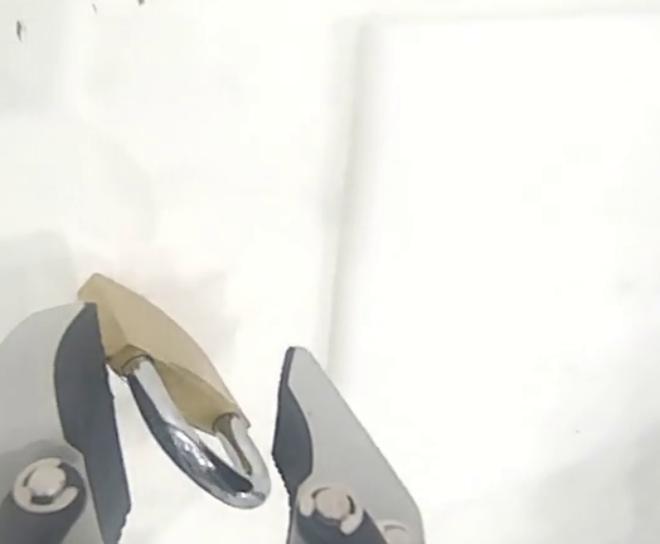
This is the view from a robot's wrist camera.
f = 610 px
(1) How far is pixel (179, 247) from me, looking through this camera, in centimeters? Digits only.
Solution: 15.1
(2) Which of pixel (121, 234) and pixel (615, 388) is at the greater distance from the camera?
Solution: pixel (615, 388)
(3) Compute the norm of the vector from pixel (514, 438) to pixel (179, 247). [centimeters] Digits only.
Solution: 18.5
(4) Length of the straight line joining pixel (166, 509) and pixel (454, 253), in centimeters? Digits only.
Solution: 12.6
